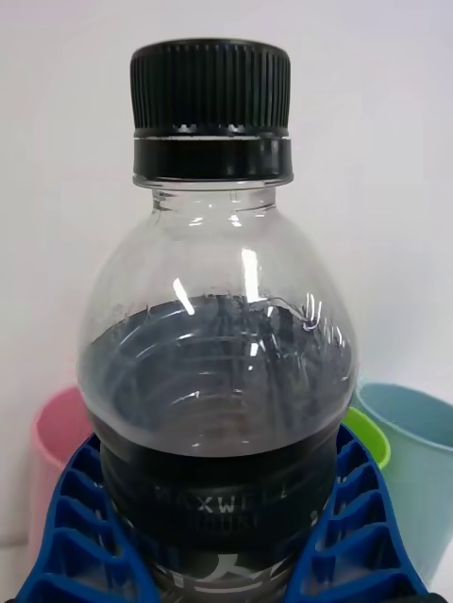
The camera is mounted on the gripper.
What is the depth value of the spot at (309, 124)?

15 in

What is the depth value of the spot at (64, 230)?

14 in

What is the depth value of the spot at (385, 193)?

17 in

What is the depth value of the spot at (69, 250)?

14 in

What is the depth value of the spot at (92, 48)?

12 in

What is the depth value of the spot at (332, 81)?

15 in

